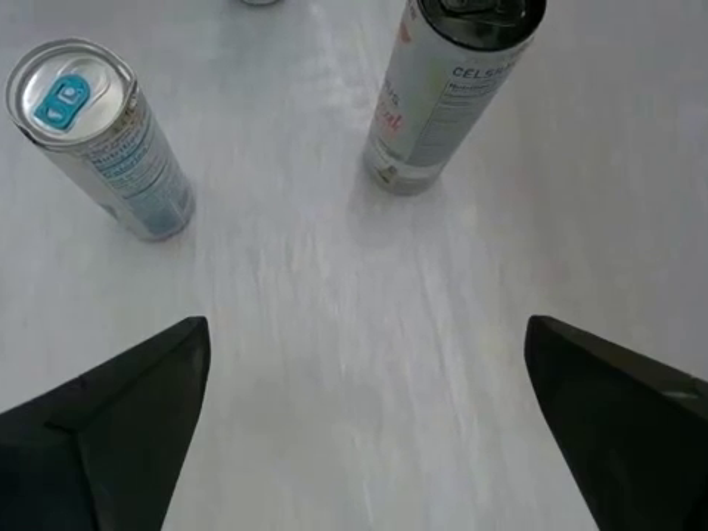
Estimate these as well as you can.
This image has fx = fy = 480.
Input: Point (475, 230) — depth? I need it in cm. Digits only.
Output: 34.6
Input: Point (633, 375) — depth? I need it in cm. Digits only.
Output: 8.0
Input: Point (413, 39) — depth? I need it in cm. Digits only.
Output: 21.2
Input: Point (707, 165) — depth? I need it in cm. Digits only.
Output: 37.7
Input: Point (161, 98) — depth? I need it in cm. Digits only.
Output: 34.5
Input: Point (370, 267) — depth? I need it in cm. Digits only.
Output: 33.2
